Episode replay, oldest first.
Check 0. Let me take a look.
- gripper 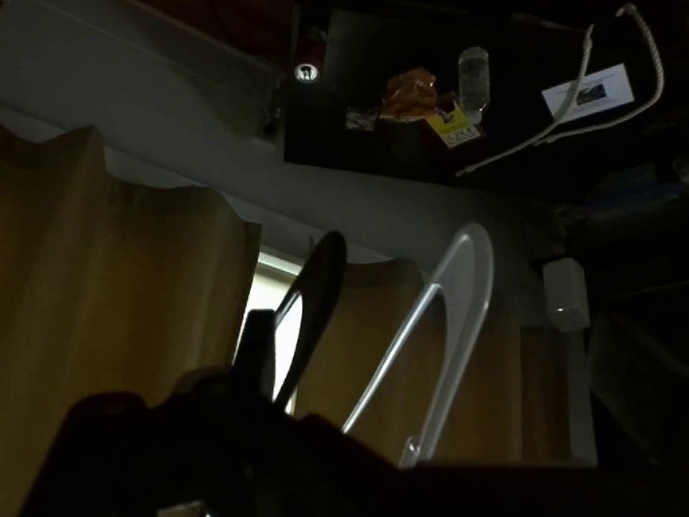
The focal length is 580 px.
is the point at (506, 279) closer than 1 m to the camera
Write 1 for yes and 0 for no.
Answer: 0
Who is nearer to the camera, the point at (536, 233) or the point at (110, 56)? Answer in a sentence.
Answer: Of the point at (536, 233) and the point at (110, 56), nearest the camera position is the point at (110, 56).
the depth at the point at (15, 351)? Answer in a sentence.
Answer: The image puts the point at (15, 351) at a depth of 1.07 m.
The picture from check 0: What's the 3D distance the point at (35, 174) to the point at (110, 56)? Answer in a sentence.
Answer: The estimated distance from the point at (110, 56) to the point at (35, 174) is 0.54 m.
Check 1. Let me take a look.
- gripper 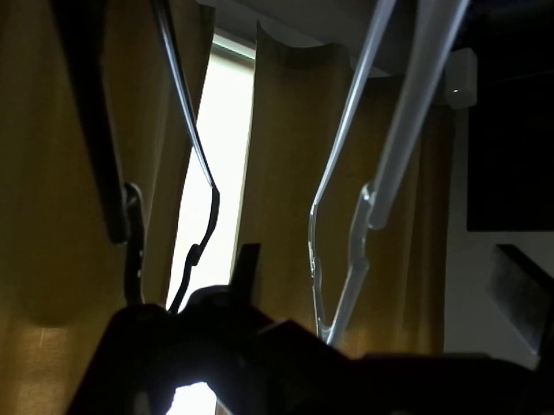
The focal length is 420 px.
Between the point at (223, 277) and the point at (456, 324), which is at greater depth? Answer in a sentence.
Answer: Depth comparison of the point at (223, 277) and the point at (456, 324): the farther is the point at (456, 324).
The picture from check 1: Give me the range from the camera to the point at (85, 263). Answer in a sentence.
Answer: Seen from the camera, the point at (85, 263) lies at a depth of 1.05 m.
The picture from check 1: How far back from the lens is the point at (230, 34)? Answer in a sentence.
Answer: The image puts the point at (230, 34) at a depth of 1.33 m.
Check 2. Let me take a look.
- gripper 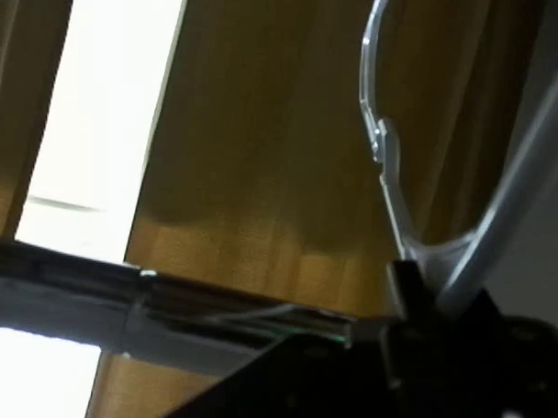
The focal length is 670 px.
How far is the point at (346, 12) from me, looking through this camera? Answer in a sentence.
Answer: From where the picture was taken, the point at (346, 12) is about 1.31 m away.
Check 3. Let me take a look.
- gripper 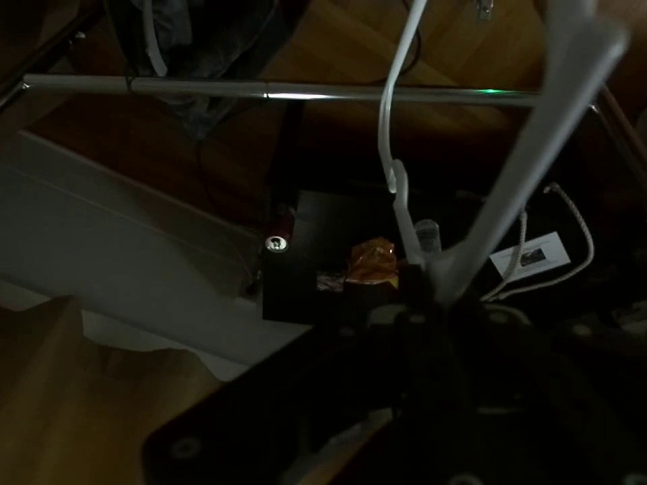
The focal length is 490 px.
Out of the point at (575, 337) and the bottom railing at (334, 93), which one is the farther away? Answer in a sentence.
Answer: Out of the point at (575, 337) and the bottom railing at (334, 93), the one further from the camera is the bottom railing at (334, 93).
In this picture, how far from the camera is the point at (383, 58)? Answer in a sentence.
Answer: From the viewpoint of this photo, the point at (383, 58) is 1.40 m away.
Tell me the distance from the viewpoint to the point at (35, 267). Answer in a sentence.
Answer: The depth of the point at (35, 267) is 1.37 m.
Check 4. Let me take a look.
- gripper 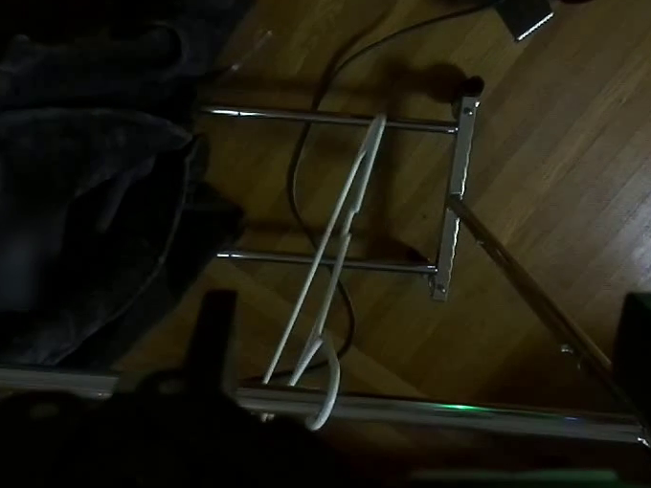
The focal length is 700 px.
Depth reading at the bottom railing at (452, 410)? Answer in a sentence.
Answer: Seen from the camera, the bottom railing at (452, 410) lies at a depth of 0.52 m.
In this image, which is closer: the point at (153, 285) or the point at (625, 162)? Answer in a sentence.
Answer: Of the point at (153, 285) and the point at (625, 162), the one in front from the camera's view is the point at (153, 285).
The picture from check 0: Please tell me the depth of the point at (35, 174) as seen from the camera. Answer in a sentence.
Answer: In camera coordinates, the point at (35, 174) has a depth of 1.26 m.
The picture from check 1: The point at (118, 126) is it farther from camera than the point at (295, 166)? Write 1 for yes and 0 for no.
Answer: 0
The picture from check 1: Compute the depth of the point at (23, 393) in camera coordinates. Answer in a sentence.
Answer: From where the picture was taken, the point at (23, 393) is about 0.96 m away.
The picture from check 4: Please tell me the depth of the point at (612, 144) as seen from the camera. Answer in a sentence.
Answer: From the lens, the point at (612, 144) is about 1.34 m away.
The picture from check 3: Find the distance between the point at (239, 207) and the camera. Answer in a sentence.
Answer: From where the picture was taken, the point at (239, 207) is about 1.85 m away.
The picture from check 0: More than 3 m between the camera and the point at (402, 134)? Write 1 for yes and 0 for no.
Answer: 0
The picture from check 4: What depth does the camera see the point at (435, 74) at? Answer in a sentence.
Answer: The z-distance from the camera to the point at (435, 74) is 1.30 m.
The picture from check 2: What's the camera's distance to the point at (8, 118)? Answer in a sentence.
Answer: The image puts the point at (8, 118) at a depth of 1.04 m.
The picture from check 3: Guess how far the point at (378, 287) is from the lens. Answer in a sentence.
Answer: The image puts the point at (378, 287) at a depth of 1.41 m.
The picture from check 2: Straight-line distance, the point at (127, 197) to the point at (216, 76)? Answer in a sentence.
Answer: From the point at (127, 197) to the point at (216, 76) it is 0.27 m.
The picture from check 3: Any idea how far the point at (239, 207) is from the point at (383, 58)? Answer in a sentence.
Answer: The point at (383, 58) lies at a distance from the point at (239, 207) of about 0.77 m.
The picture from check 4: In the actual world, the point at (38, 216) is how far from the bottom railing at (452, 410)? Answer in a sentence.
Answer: In the real scene, the point at (38, 216) and the bottom railing at (452, 410) are separated by 0.40 m, point to point.
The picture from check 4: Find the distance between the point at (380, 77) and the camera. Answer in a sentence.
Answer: The estimated depth of the point at (380, 77) from the camera is 1.29 m.
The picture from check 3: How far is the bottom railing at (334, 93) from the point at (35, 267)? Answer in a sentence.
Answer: The distance separating the bottom railing at (334, 93) and the point at (35, 267) is roughly 1.15 m.
